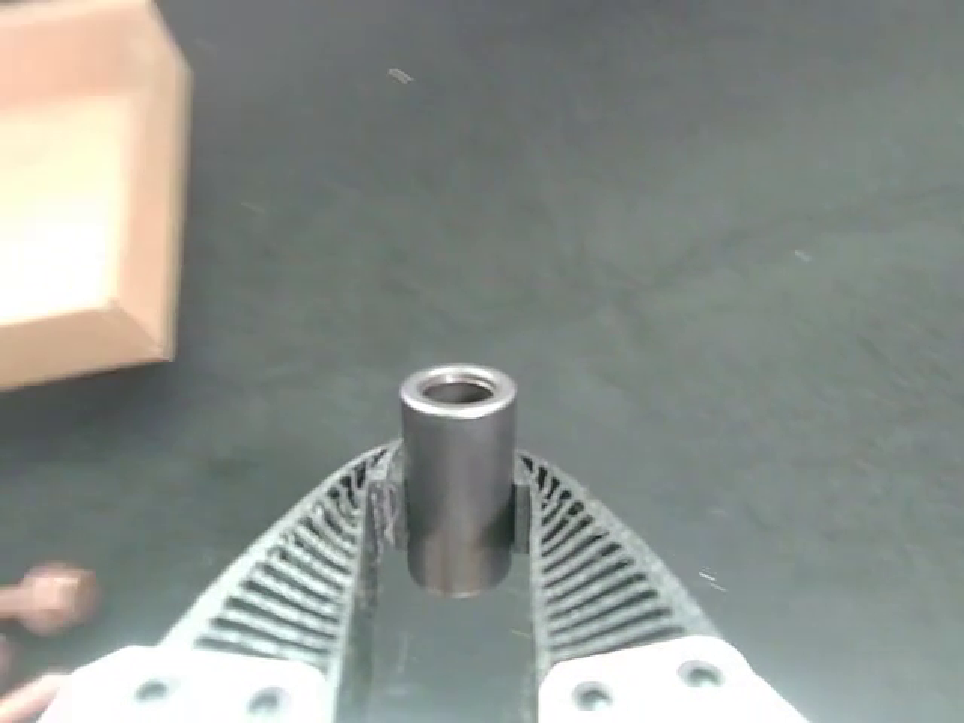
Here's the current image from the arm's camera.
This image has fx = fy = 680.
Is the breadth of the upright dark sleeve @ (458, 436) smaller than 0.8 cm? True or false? false
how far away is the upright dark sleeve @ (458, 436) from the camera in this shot 11.0 cm
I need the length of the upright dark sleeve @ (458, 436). 4.1 cm
